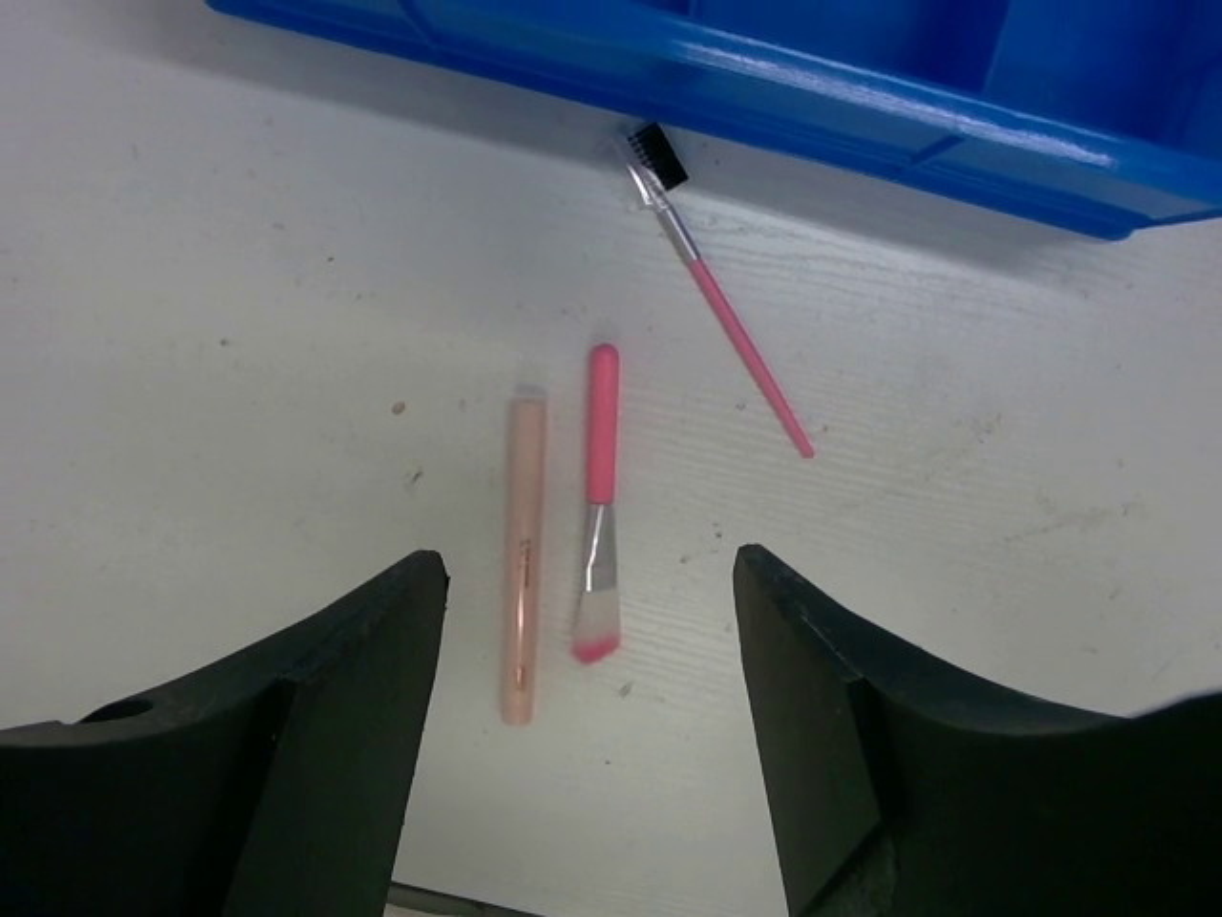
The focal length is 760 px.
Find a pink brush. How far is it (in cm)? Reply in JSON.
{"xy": [596, 631], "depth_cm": 30.1}
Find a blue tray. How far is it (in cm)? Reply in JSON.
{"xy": [1110, 151], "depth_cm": 18.3}
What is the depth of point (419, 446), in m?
0.289
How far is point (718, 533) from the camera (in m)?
0.293
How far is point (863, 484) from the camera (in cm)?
28.7
